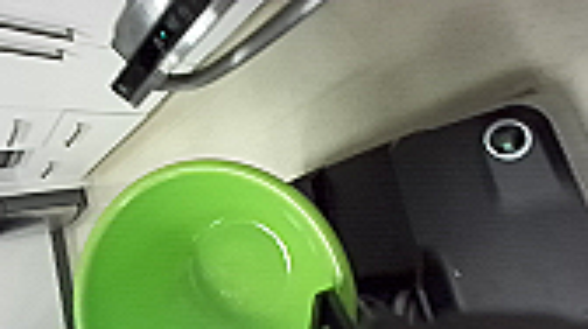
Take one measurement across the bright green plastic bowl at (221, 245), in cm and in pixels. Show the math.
Physical span ≈ 14.1 cm
Opposite edges: (85, 245), (337, 245)
Span in pixels = 337 - 85 = 252 px
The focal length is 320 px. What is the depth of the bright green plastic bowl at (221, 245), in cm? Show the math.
Depth = focal length * physical span / span in pixels = 320 * 14.1 / 252 = 17.9 cm
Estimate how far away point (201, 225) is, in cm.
19.6
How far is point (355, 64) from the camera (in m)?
0.89
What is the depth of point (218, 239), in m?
0.20
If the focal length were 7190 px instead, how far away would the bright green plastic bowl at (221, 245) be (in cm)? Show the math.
Depth = focal length * physical span / span in pixels = 7190 * 14.1 / 252 = 402.3 cm
